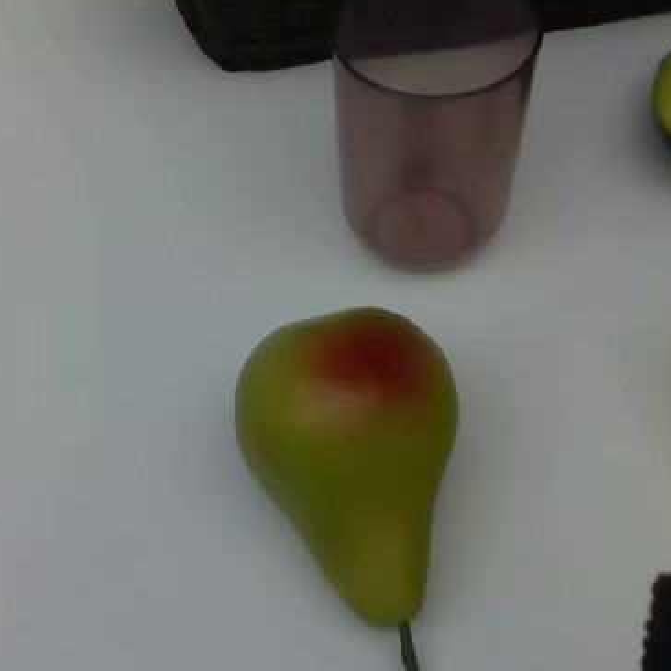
### Determine whether the cup or the pear is closer to the gripper's fingertip.
[A] the cup [B] the pear
[B]

